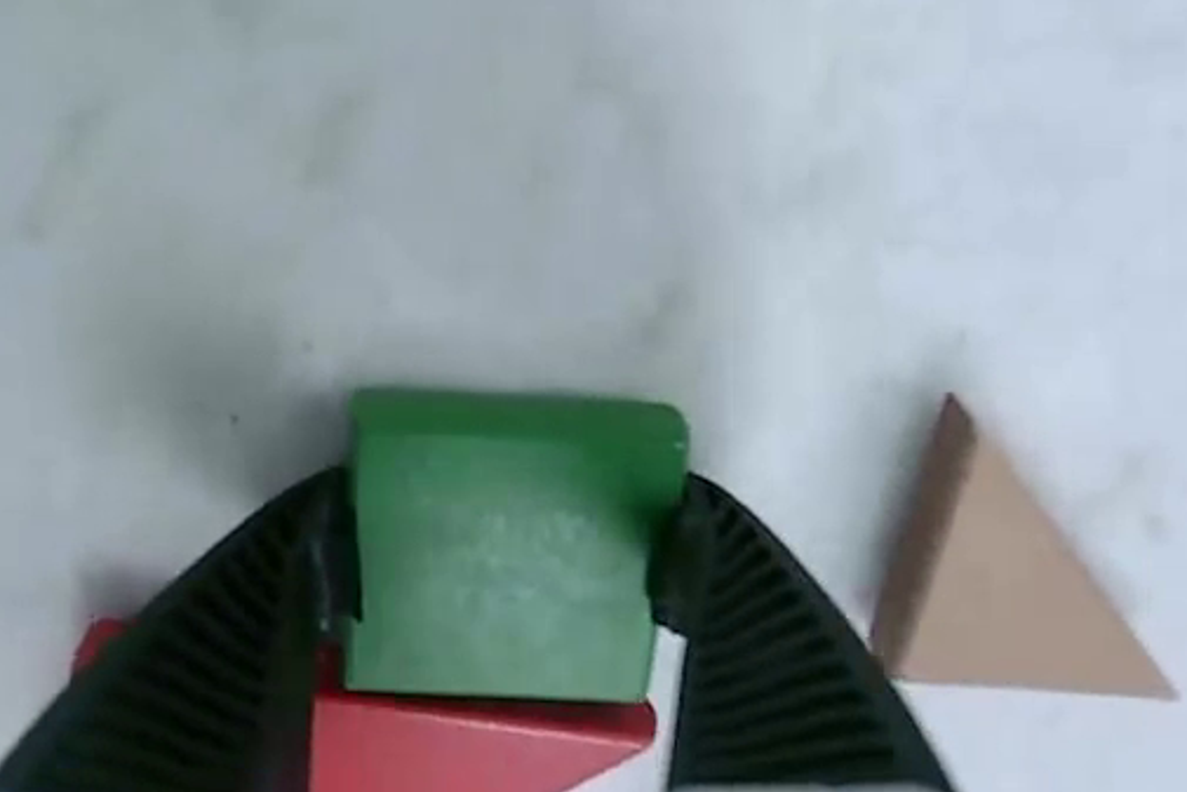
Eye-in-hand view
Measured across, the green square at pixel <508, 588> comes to 31 mm.
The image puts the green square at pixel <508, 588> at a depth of 114 mm.
